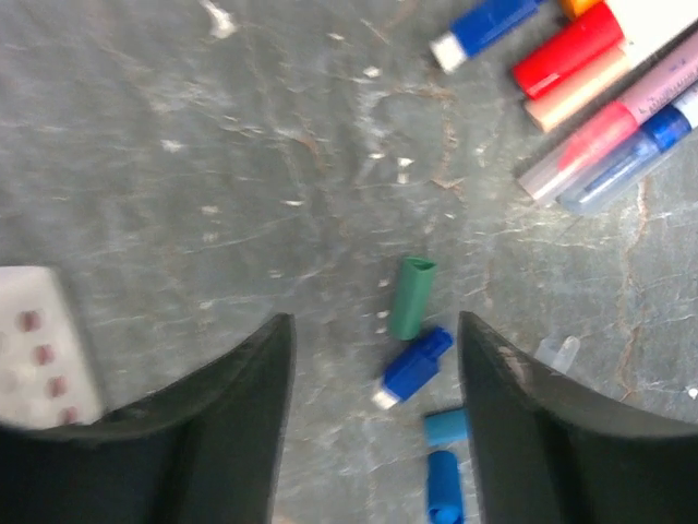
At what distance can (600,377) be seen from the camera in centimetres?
18.6

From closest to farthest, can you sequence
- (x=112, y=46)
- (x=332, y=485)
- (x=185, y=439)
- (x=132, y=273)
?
1. (x=185, y=439)
2. (x=112, y=46)
3. (x=132, y=273)
4. (x=332, y=485)

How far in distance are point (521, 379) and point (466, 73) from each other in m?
0.10

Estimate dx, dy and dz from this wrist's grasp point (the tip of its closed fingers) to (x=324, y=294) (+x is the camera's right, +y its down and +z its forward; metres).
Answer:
(-0.018, -0.006, 0.039)

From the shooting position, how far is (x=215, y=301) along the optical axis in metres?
0.20

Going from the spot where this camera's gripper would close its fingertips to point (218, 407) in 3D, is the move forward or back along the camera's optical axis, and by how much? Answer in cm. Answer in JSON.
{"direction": "back", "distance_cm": 6.8}

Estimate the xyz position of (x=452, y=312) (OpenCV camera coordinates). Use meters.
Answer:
(0.041, 0.020, 0.184)

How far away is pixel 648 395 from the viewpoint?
0.612ft

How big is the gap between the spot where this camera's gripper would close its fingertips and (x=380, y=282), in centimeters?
3.6

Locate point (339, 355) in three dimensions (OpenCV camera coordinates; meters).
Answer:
(-0.004, 0.039, 0.198)

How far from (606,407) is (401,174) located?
110 millimetres

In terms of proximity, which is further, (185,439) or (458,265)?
(458,265)

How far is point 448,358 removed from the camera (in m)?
0.19

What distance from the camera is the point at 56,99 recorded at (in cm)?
17.3

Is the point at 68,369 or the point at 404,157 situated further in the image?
the point at 68,369

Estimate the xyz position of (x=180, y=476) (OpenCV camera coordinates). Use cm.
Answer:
(-2.3, 2.9, 6.6)

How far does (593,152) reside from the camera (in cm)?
14.6

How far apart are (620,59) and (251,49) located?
0.378 feet

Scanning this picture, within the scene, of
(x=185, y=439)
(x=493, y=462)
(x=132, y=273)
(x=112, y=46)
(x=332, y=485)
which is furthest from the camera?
(x=332, y=485)

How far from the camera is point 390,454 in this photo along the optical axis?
0.705ft

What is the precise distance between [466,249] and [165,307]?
12.5 cm

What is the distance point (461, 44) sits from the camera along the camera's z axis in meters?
0.14

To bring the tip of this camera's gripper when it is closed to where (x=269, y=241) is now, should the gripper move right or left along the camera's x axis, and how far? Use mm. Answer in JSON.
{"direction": "left", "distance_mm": 38}

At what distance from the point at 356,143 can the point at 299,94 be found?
0.03 m

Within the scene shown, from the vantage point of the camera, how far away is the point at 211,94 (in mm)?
165

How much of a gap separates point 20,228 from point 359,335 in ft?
0.46
